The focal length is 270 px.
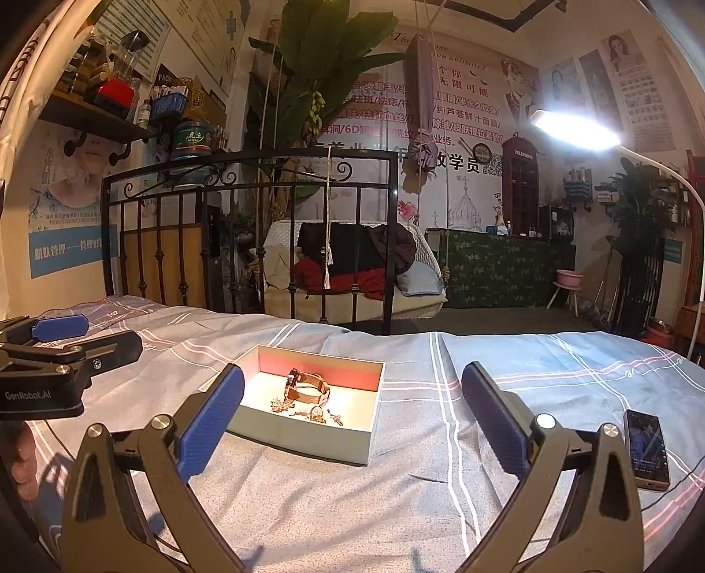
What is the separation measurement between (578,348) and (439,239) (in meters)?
2.00

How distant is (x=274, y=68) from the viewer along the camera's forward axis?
75.47 inches

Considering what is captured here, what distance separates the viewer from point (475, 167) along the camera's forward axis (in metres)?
2.58

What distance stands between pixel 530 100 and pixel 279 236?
366.4 cm

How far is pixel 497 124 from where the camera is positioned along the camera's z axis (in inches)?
97.81

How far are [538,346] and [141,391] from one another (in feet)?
2.34

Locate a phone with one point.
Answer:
[647, 450]

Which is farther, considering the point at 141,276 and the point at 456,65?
the point at 456,65

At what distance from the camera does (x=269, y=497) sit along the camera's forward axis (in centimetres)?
17.3

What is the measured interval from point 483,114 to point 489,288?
6.752 feet

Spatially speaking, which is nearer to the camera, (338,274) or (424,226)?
(338,274)

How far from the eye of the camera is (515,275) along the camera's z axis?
2.36 meters

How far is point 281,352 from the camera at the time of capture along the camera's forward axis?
387 mm

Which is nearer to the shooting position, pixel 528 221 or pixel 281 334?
pixel 281 334

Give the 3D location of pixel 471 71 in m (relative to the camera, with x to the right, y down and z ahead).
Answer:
(1.488, -2.649, 2.339)

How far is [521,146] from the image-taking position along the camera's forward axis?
2486mm

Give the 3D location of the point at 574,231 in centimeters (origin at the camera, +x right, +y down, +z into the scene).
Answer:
(268.6, -64.3, 239.5)

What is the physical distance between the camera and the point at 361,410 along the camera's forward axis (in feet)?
1.06
